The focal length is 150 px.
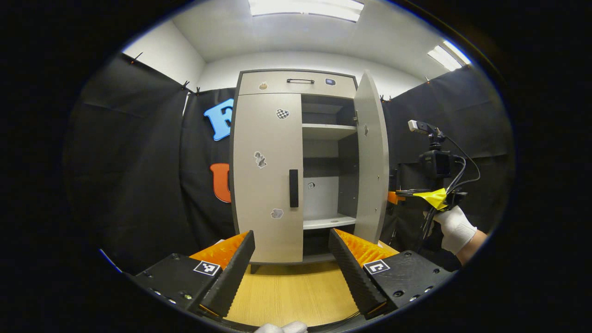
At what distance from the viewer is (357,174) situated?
0.584 m

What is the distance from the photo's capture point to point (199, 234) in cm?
87.4

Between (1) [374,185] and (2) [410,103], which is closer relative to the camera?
(1) [374,185]

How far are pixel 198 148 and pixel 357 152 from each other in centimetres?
101.5

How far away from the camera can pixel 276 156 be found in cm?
51.0

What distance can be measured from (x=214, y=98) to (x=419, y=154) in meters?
1.696

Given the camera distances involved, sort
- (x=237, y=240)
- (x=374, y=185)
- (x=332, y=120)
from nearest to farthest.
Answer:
(x=237, y=240), (x=374, y=185), (x=332, y=120)

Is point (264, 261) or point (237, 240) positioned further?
point (264, 261)

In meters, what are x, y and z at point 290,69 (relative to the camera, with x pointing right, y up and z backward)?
(-0.020, 0.500, -0.520)

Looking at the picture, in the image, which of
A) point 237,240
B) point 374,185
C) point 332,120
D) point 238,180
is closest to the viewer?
point 237,240

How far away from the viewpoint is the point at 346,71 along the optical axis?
1393 millimetres

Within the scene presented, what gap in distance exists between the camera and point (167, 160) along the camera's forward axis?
0.678 m

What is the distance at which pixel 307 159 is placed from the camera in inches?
31.73

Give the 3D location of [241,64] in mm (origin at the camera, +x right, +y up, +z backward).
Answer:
(-655, 1458, -1304)

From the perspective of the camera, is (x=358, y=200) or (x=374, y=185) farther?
(x=358, y=200)

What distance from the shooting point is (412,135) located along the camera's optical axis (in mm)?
891

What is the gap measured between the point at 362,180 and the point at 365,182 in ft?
0.102

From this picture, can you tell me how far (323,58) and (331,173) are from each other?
1.738 metres

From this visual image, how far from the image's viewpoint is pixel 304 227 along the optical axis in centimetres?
54.9

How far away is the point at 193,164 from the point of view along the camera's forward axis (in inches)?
34.29

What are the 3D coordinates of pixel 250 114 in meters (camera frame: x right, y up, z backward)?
(-0.164, 0.226, -0.498)

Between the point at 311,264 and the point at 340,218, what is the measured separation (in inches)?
15.12

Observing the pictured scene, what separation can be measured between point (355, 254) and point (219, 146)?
41.97 inches
